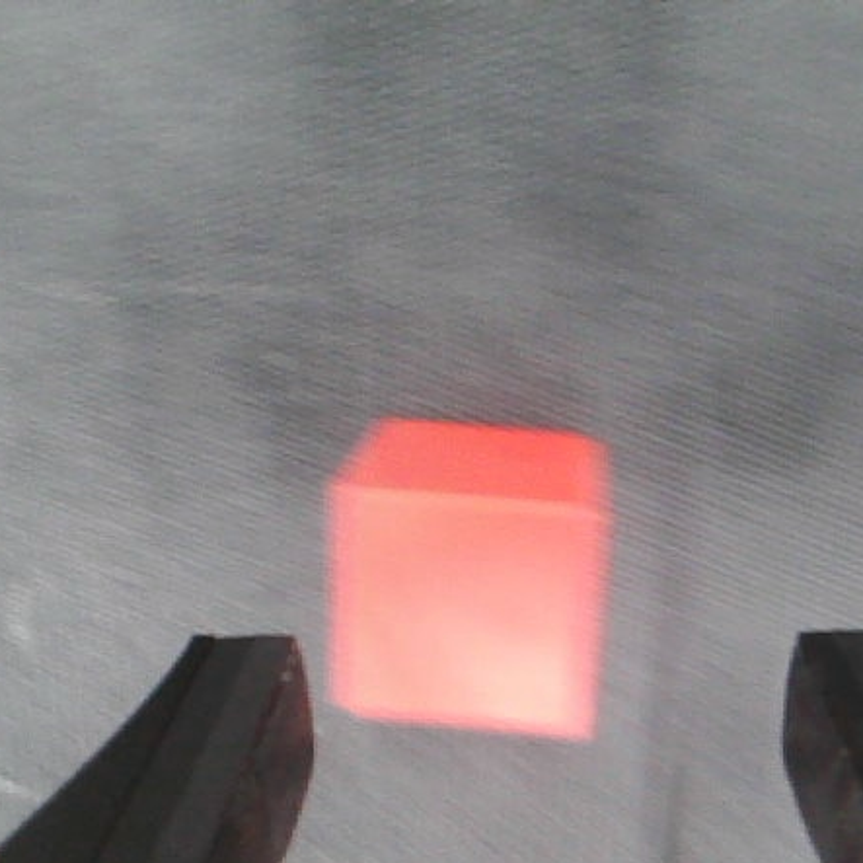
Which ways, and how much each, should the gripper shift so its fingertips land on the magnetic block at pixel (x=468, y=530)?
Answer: 9 mm to the left, 13 mm up and 14 mm forward
